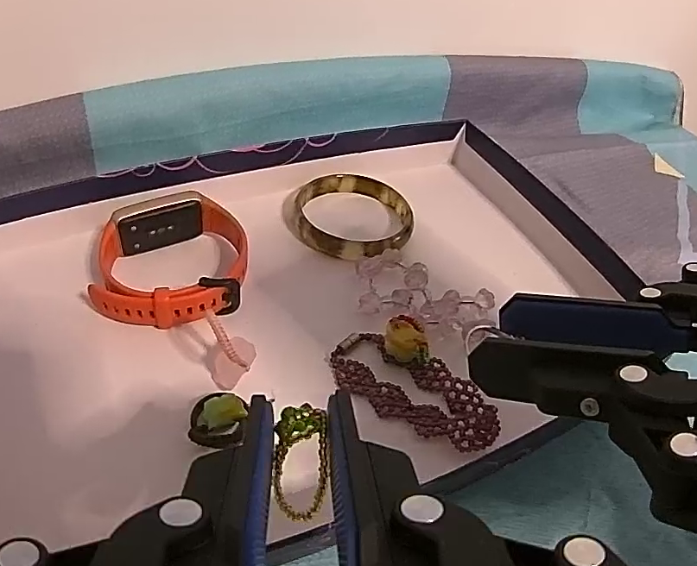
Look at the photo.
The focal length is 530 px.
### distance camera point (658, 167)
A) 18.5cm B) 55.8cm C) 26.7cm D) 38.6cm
D

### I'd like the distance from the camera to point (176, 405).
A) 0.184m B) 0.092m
A

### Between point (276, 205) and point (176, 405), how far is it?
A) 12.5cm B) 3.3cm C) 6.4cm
A

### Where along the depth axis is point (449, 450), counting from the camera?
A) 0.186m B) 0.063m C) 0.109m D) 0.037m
A

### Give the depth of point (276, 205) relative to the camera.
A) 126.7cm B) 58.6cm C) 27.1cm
C

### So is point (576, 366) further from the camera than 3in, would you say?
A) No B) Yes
B

